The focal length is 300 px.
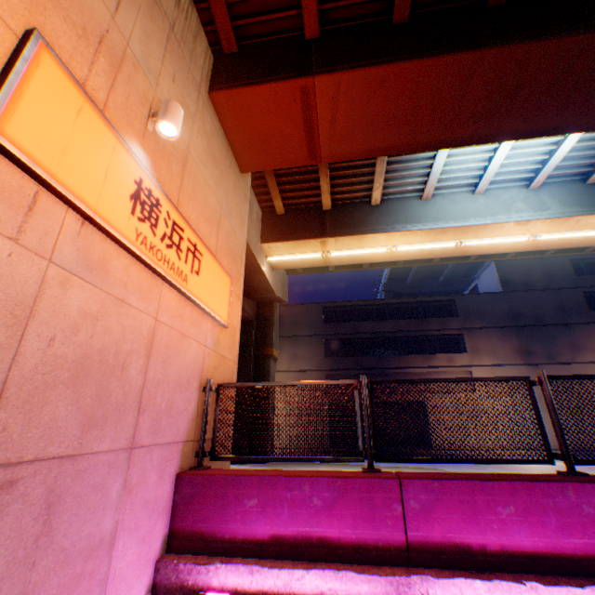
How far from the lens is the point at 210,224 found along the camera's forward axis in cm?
572

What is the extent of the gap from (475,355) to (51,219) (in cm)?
2681

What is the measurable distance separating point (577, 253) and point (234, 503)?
61.5 ft

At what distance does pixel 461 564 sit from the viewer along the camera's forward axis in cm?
329

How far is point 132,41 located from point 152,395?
173 inches

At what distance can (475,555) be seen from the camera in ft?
10.8

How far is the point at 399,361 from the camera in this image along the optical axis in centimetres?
2402

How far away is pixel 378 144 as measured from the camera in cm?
709

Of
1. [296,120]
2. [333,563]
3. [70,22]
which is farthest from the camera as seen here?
[296,120]

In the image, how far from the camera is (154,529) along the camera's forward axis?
3.55 meters

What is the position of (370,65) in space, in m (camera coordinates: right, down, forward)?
(1.38, -4.37, 5.61)

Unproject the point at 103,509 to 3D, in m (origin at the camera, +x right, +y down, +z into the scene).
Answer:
(-1.85, 2.02, 2.83)

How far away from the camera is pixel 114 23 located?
134 inches

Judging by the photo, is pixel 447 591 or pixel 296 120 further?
pixel 296 120

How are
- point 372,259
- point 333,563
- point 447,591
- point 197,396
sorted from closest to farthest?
point 447,591 < point 333,563 < point 197,396 < point 372,259

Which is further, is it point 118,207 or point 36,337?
point 118,207

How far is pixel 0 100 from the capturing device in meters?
2.06

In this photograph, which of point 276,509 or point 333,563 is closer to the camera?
point 333,563

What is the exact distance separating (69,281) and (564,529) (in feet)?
18.6

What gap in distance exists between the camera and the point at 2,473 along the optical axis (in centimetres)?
202

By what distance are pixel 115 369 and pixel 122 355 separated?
0.16 m

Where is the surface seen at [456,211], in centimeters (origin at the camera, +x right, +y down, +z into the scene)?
(549, -298, 1030)

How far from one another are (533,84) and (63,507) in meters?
9.44
